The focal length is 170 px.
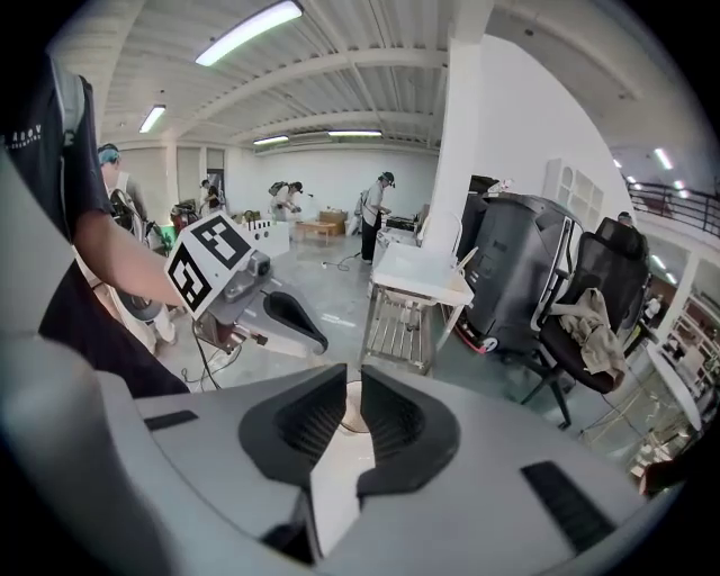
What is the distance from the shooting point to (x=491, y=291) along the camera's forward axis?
93.3 cm

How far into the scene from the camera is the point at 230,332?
175 millimetres

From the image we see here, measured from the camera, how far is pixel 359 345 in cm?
140.5

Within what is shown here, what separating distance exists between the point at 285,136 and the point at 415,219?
4055 millimetres

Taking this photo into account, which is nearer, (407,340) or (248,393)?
(248,393)

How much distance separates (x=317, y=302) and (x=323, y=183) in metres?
4.177

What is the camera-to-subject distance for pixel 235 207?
14.693ft

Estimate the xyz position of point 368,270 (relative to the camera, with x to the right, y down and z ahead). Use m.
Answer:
(0.185, -0.205, 2.773)

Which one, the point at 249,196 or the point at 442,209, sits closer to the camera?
the point at 442,209

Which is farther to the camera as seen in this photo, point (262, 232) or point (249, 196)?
point (249, 196)

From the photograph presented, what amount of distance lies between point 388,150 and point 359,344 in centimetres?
468.1

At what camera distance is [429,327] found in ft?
4.102

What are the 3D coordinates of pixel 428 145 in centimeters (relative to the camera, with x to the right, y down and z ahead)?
(167.3, -324.2, 320.2)

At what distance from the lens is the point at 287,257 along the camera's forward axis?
9.747 ft

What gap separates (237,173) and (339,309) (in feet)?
18.502

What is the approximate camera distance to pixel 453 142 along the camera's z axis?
94.6 cm

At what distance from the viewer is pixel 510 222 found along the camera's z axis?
79.8 centimetres
